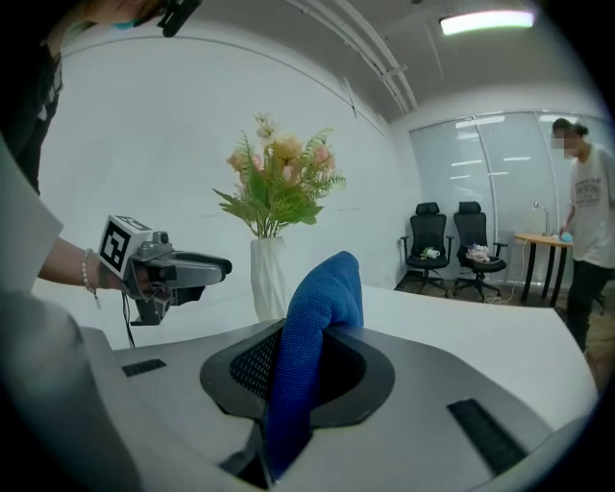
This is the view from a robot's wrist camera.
Question: Find the depth of point (272,149).
Answer: 0.149 m.

Question: How far into the scene is point (325,257), counting from the camera?
Answer: 0.824 m.

Question: Is point (309,248) less than 0.4 m out from the lens? Yes or no?
Answer: No.

Question: Work out how far point (182,208) is from the camera's viewpoint.
Answer: 0.389 m.

Question: Give me the depth of point (425,228).
Answer: 1.702 m.

Question: Find the distance between point (249,124) and the camera.
Answer: 0.515 m.

